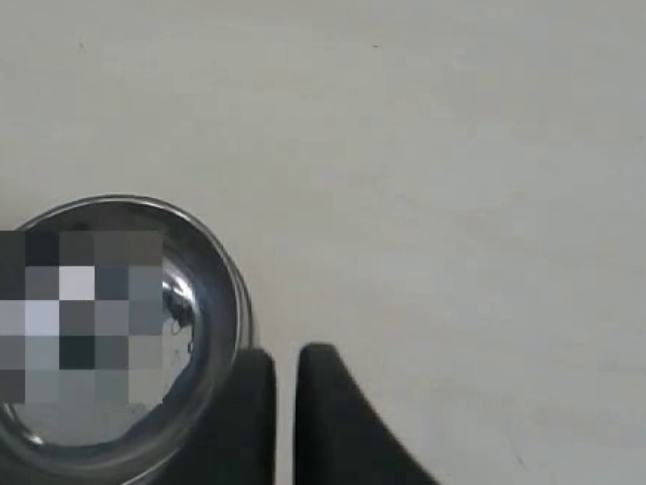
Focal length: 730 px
Operator: Compare the depth of the surface at x=559, y=404 and the surface at x=532, y=62. Which is farther?
Robot: The surface at x=532, y=62, by depth.
Operator: How far is the surface at x=559, y=225 from the surface at x=262, y=169 in inches?
Robot: Looks like 6.9 inches.
Operator: How much larger is the depth of the surface at x=559, y=225 than that of the surface at x=362, y=454 in inches?
Robot: That's about 12.5 inches.
Operator: Camera-wise, the surface at x=317, y=386 or the surface at x=408, y=155, which is closer?
Robot: Pretty sure it's the surface at x=317, y=386.
